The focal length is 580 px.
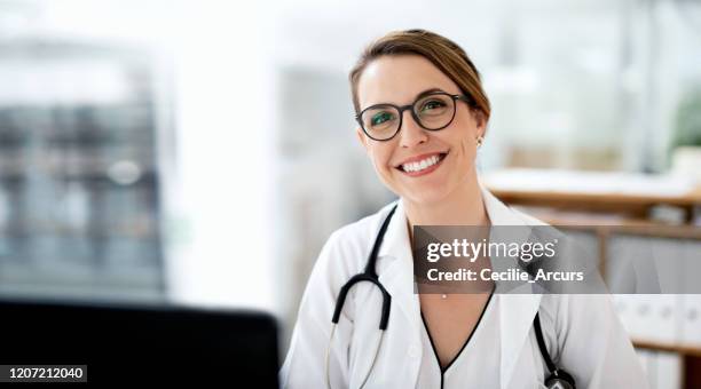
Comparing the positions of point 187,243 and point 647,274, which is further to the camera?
point 187,243

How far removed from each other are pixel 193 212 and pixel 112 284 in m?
1.00

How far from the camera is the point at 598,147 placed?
3320mm

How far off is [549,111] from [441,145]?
2747 millimetres

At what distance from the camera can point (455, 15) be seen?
246 cm

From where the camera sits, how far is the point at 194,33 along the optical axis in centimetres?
276

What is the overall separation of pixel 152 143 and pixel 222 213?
2.31 feet

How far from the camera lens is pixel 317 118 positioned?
321cm

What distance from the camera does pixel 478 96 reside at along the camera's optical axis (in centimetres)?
85

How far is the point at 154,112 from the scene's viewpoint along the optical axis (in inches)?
121

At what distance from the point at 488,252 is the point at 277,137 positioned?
6.66 feet

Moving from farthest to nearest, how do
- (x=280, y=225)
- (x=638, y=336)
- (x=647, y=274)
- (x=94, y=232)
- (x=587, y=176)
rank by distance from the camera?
(x=94, y=232) → (x=280, y=225) → (x=587, y=176) → (x=638, y=336) → (x=647, y=274)

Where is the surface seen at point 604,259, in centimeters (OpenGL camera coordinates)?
(51, -13, -116)

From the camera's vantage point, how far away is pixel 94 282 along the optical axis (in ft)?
11.4

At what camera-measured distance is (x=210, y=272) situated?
288cm

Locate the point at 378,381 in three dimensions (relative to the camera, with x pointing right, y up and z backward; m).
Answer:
(0.04, -0.29, -0.91)

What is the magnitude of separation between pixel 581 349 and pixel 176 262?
2.54 metres

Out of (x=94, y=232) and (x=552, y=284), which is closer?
(x=552, y=284)

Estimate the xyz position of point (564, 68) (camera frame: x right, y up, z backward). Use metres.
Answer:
(1.21, 0.72, -3.28)

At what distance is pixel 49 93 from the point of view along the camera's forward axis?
10.6ft

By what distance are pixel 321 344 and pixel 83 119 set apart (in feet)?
9.41

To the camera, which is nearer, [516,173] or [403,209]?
[403,209]

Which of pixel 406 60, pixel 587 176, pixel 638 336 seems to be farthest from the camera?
pixel 587 176
